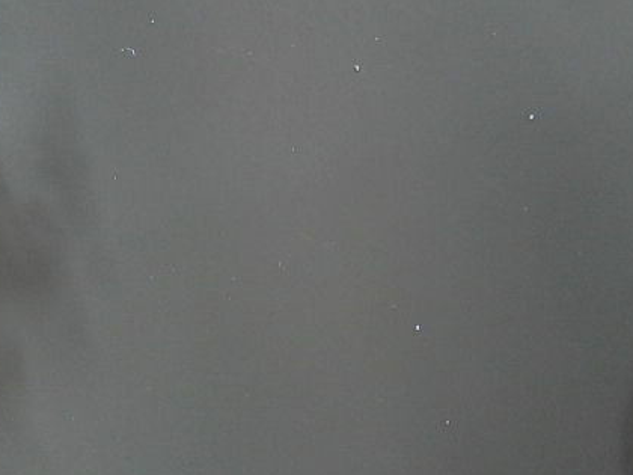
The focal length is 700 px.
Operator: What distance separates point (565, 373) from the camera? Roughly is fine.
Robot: around 44 centimeters
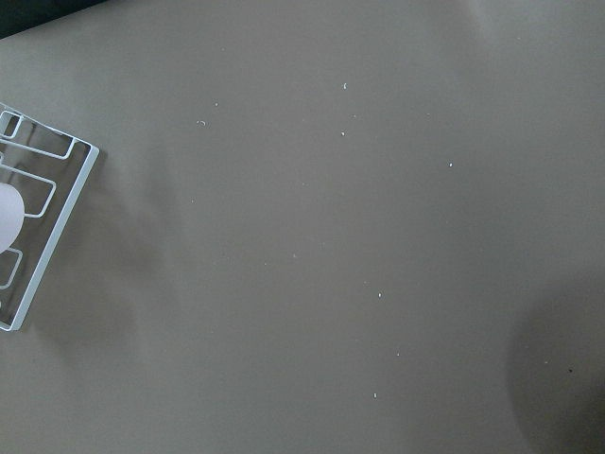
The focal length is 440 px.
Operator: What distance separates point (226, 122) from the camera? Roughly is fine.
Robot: around 50 centimeters
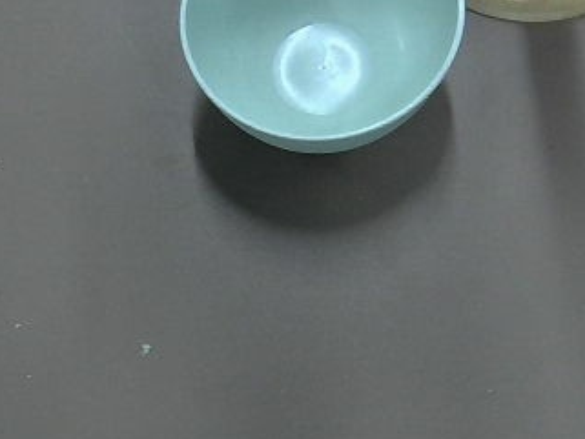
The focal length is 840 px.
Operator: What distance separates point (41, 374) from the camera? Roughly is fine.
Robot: around 42 centimeters
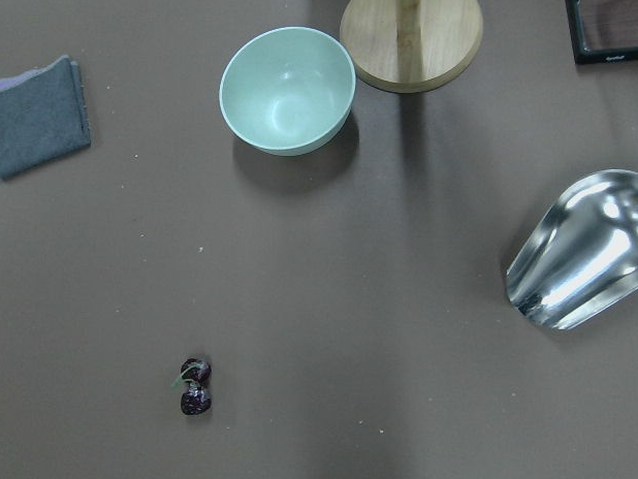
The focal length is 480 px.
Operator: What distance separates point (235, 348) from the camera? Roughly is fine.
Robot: around 46 centimeters
